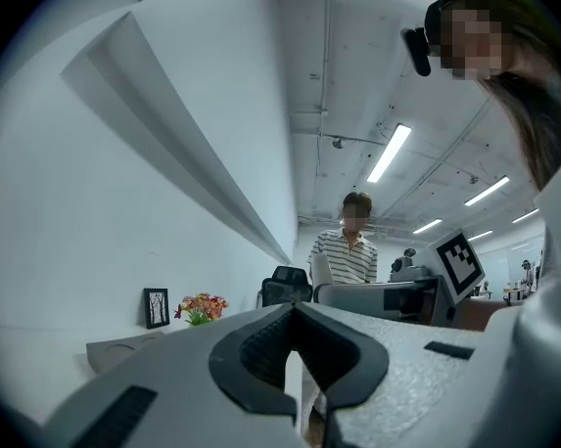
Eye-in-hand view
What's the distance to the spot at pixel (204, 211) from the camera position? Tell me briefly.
I'd say 0.80 m.
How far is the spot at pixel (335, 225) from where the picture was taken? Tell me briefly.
Roughly 5.04 m.
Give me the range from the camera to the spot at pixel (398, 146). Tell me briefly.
1.59 m from the camera.
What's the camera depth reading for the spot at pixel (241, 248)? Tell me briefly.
Somewhere near 1.33 m.
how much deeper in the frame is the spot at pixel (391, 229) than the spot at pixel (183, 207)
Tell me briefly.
3.58 m farther.
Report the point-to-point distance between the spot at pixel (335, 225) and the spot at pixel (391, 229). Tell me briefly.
Roughly 1.94 m.
